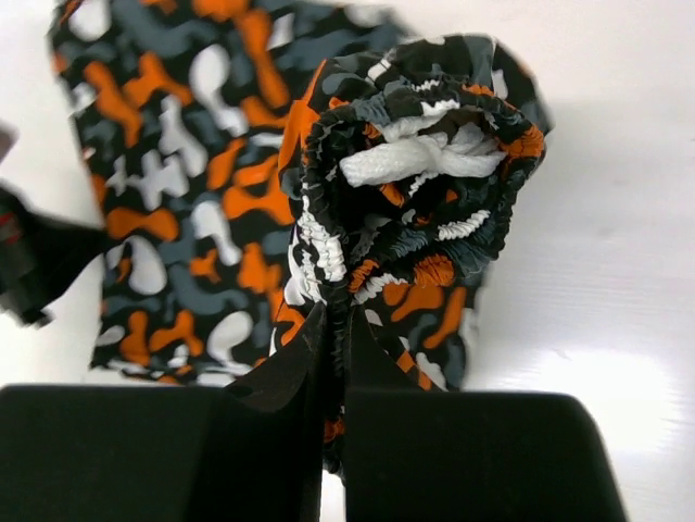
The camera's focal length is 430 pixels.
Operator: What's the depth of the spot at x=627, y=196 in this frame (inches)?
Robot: 11.9in
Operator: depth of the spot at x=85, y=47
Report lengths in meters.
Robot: 0.342m
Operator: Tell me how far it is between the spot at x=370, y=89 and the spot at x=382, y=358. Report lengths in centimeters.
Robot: 7.6cm
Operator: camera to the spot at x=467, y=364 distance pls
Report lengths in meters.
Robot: 0.332m
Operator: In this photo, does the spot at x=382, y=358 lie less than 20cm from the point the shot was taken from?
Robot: yep
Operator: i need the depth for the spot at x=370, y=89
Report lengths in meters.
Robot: 0.123m
